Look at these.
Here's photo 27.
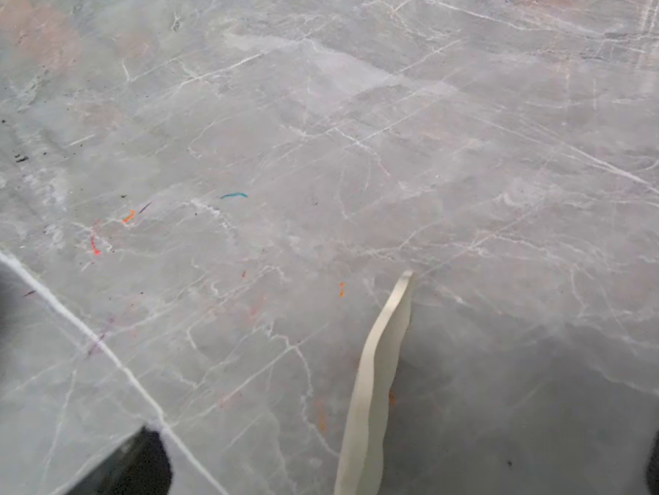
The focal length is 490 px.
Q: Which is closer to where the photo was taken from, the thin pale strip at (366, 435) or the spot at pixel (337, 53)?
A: the thin pale strip at (366, 435)
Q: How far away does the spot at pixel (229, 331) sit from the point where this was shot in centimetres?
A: ~21.1 cm
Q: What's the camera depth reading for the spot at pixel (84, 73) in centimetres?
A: ~32.5 cm
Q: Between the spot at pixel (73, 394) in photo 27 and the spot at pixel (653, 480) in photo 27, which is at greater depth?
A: the spot at pixel (73, 394) in photo 27
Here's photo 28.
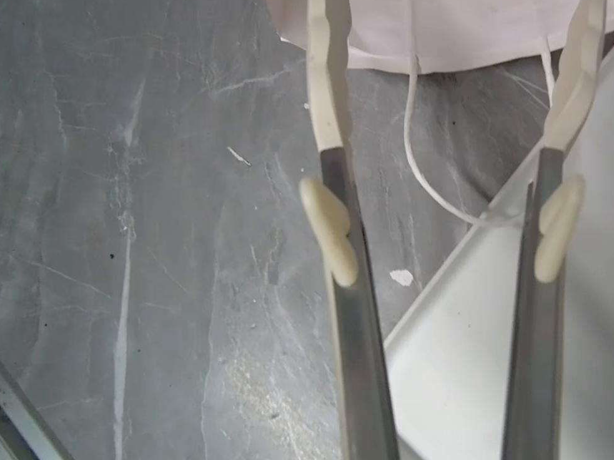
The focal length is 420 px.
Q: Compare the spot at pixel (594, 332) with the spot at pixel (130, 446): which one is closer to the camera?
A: the spot at pixel (594, 332)
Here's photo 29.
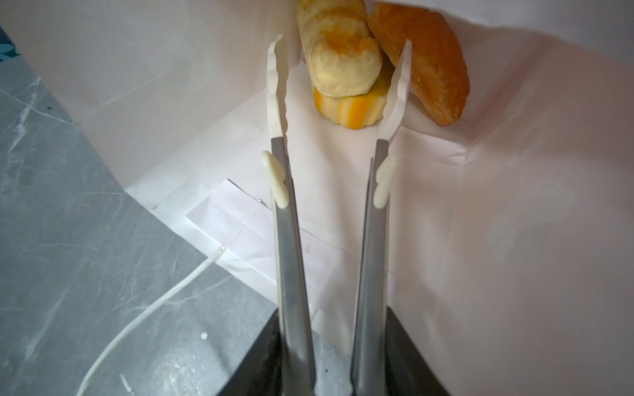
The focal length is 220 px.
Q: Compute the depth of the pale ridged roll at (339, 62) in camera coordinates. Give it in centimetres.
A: ~17.8 cm
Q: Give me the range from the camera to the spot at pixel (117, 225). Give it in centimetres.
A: ~18.9 cm
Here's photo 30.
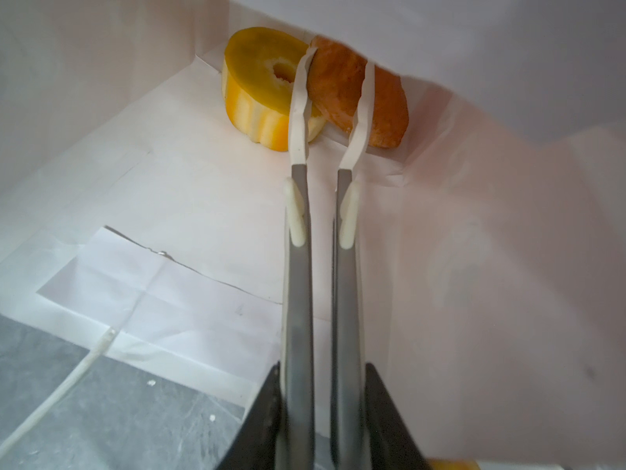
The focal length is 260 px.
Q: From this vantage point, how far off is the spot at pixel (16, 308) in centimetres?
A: ~15.1 cm
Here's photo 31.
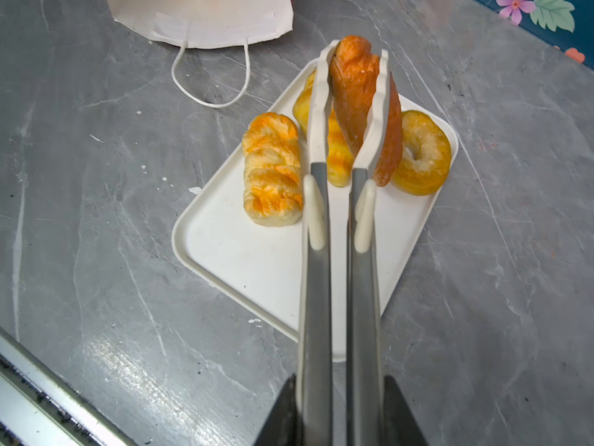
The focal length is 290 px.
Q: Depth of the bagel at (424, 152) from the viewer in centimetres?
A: ~30.9 cm
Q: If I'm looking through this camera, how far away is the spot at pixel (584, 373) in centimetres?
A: ~25.8 cm
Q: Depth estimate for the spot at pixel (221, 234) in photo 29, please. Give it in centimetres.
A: ~19.3 cm
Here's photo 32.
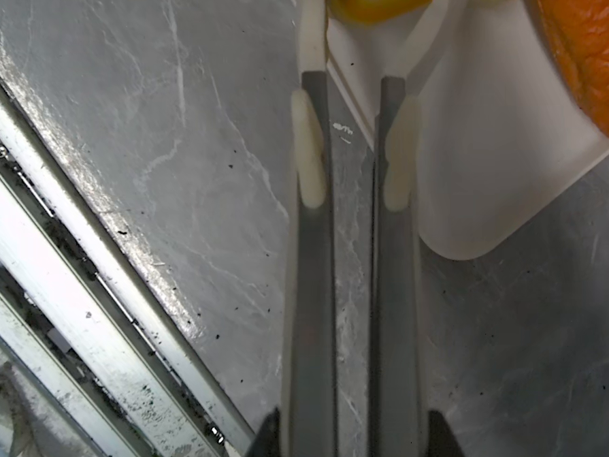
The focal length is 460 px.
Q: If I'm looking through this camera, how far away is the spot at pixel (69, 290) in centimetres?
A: ~23.3 cm
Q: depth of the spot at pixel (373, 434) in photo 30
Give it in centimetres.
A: ~6.1 cm
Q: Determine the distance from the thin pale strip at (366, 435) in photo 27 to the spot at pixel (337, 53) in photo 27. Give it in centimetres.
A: ~21.2 cm
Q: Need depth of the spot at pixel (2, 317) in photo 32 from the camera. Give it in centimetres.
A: ~23.0 cm
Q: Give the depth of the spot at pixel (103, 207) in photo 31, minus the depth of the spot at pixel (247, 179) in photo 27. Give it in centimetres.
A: 7.6 cm
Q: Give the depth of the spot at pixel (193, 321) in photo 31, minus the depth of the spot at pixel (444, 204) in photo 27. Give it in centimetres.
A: 6.4 cm
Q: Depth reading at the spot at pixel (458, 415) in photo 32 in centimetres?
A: ~31.3 cm
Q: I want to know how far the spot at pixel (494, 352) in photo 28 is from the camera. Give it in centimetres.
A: ~20.6 cm
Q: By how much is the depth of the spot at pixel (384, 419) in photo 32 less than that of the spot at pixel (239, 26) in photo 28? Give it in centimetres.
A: 24.0 cm
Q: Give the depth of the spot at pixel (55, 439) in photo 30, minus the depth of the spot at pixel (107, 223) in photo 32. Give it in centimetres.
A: -9.1 cm
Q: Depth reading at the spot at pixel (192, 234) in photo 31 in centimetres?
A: ~31.4 cm
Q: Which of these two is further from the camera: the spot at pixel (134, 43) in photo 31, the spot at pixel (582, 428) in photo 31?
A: the spot at pixel (134, 43) in photo 31
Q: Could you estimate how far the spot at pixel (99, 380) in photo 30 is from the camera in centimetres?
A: ~15.0 cm
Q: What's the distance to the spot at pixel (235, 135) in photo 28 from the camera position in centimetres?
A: ~29.6 cm
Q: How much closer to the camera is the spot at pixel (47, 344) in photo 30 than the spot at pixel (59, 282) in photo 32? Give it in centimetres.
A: 8.1 cm
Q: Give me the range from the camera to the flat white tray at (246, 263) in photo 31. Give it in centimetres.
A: ~30.3 cm
